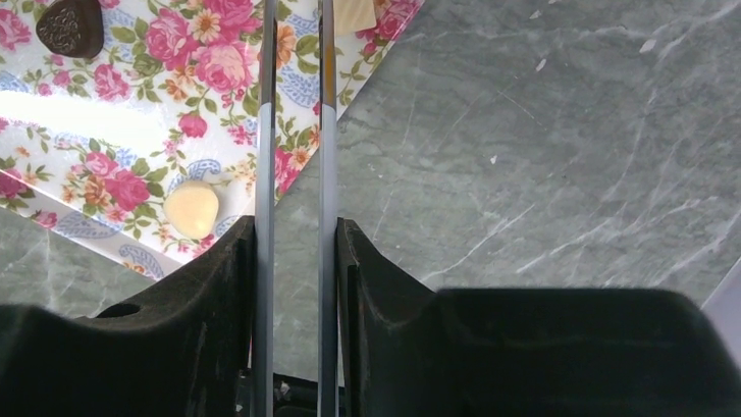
Which half of the photo, left or right, would you crop off to keep the part of the floral tray at pixel (69, 138)? Format: JSON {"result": "right"}
Scanning the photo from its right edge to its left, does the centre come before or after the floral tray at pixel (69, 138)? Format: JSON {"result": "before"}
